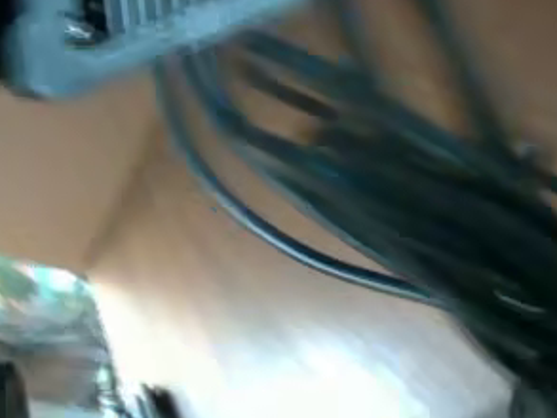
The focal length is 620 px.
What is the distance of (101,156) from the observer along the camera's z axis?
2.738 ft

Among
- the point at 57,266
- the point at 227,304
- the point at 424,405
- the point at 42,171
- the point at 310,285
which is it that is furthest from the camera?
the point at 57,266

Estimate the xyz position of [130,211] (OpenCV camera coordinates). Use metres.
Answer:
(-0.193, 0.003, 0.802)

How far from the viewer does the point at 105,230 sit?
0.85 metres

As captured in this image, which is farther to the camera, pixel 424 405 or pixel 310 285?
pixel 310 285

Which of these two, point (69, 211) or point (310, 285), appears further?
point (69, 211)

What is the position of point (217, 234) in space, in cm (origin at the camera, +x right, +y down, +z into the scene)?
(-5.8, 2.4, 59.1)

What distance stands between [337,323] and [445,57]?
0.633 ft

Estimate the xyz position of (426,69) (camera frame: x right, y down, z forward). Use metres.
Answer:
(0.102, -0.097, 0.424)

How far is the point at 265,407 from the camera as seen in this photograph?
0.45m

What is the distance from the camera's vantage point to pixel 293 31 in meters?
0.59

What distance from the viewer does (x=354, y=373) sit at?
15.36 inches

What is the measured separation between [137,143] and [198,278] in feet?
1.05

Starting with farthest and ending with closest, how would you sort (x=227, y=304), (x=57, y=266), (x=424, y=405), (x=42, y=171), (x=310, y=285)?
(x=57, y=266)
(x=42, y=171)
(x=227, y=304)
(x=310, y=285)
(x=424, y=405)

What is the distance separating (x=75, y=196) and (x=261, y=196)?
1.301ft

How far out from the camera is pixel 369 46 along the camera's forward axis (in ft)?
1.59

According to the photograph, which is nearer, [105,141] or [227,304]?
[227,304]

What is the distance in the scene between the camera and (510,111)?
0.35 metres

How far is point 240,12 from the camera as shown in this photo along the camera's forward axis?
16.3cm

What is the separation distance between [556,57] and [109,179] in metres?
0.65

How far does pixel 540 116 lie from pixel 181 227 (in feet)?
1.36

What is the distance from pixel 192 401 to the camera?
53.5 cm

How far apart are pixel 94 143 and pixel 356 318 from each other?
0.54 meters
